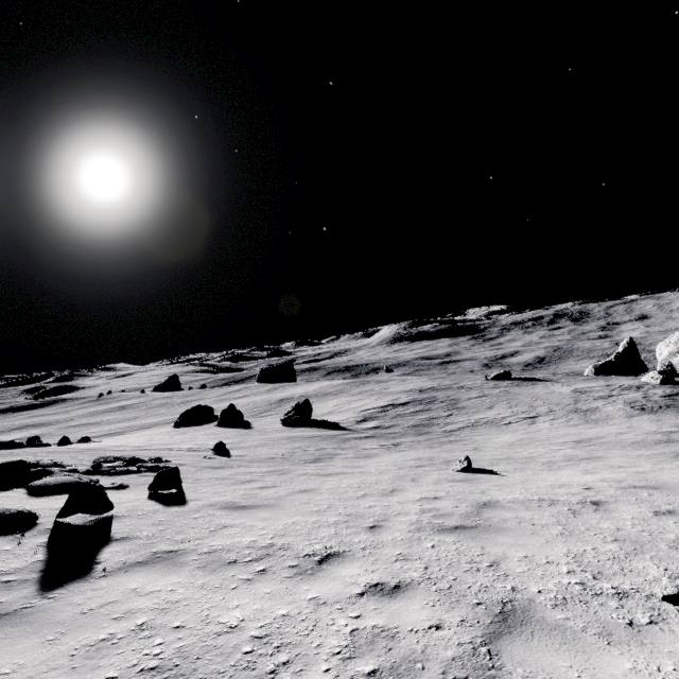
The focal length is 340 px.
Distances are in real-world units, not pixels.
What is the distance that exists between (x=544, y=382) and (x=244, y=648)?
43188mm

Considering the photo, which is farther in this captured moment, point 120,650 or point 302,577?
point 302,577

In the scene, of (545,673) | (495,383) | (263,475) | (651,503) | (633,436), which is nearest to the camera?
(545,673)

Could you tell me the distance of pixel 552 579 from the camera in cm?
375

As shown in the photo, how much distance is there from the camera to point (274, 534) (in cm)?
531

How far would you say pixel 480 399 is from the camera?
31.0 metres

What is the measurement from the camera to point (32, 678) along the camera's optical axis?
2.36 m

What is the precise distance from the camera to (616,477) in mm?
9117

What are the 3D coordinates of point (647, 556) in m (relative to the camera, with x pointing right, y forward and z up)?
(3.95, 4.35, -2.78)

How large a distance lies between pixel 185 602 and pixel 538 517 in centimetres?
585

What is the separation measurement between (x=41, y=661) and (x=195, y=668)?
1184mm

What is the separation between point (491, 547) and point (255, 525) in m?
3.69

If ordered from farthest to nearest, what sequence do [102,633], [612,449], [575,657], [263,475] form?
[612,449]
[263,475]
[102,633]
[575,657]

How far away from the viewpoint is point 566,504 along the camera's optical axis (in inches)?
273

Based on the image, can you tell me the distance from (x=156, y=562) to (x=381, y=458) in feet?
35.3

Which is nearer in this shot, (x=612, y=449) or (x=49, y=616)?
(x=49, y=616)

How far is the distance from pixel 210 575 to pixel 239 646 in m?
1.47

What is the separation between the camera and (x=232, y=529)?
5516 mm

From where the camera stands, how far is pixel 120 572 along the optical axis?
4027mm

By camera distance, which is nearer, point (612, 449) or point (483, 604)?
point (483, 604)

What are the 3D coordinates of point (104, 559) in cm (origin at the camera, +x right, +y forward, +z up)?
(-303, 437, -283)

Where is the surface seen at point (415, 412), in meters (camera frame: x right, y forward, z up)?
(6.39, 28.59, -6.12)

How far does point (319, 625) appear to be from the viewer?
2.95 m
